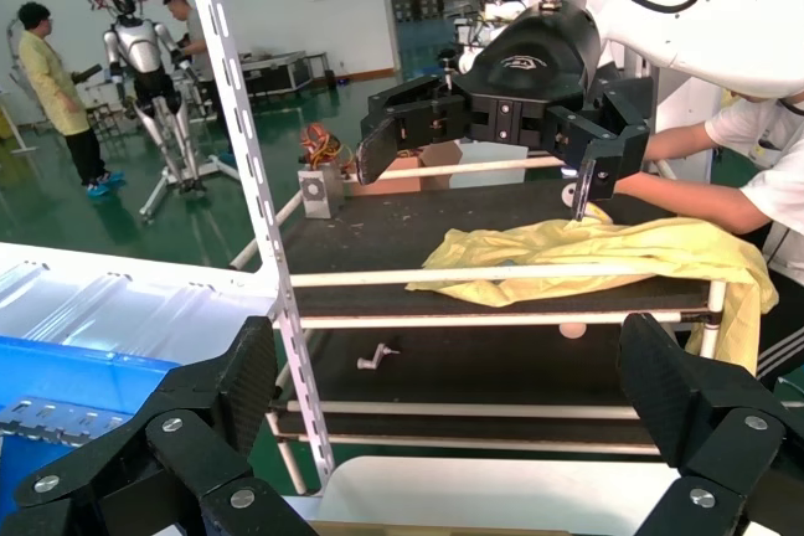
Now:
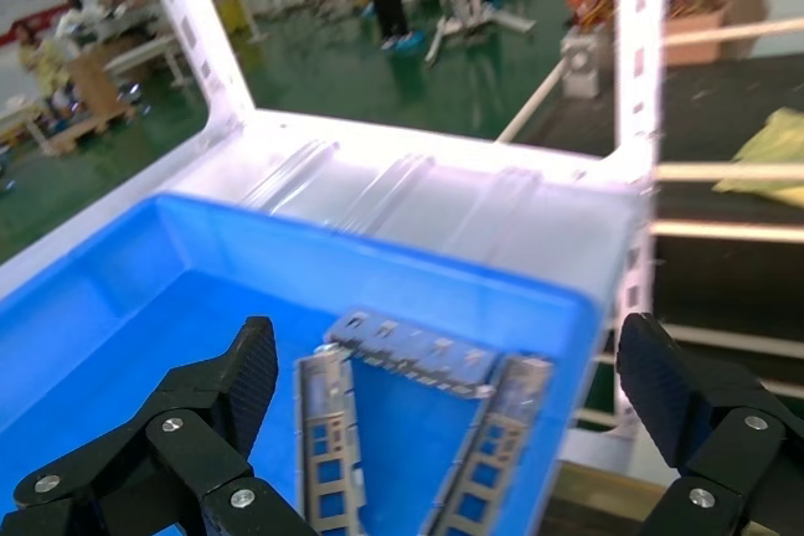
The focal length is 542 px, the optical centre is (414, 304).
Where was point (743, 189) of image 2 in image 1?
[424, 288]
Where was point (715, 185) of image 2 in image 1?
[406, 286]
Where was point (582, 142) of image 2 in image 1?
[315, 255]
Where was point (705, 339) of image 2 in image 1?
[428, 410]
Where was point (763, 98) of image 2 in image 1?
[447, 220]
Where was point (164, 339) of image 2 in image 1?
out of view
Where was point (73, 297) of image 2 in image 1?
out of view
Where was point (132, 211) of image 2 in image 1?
out of view
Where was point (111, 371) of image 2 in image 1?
out of view
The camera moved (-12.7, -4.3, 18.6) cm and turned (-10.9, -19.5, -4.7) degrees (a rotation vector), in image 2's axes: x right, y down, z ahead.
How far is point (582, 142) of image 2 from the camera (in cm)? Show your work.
Same point in image 1: (315, 255)
Lens distortion: small
Corrected for the turn = (315, 255) rotated by (10.9, 19.5, 4.7) degrees = (510, 147)
Shift in x = 510 − 582 = -72 px
Pixels from centre = 510 − 414 = 96 px
Depth = (focal length × move right − pixels from centre × move ahead) ÷ shift = (542 × (-12.7) − 96 × 18.6) ÷ (-72) = (-6883.4 − 1785.6) ÷ (-72) = -8669 ÷ (-72) = 120.4 cm
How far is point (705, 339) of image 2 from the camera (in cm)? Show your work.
Same point in image 1: (428, 410)
Lens distortion: small
Corrected for the turn = (428, 410) rotated by (10.9, 19.5, 4.7) degrees = (615, 317)
Shift in x = 615 − 705 = -90 px
Pixels from centre = 615 − 414 = 201 px
Depth = (focal length × move right − pixels from centre × move ahead) ÷ shift = (542 × (-12.7) − 201 × 18.6) ÷ (-90) = (-6883.4 − 3738.6) ÷ (-90) = -10622 ÷ (-90) = 118.0 cm
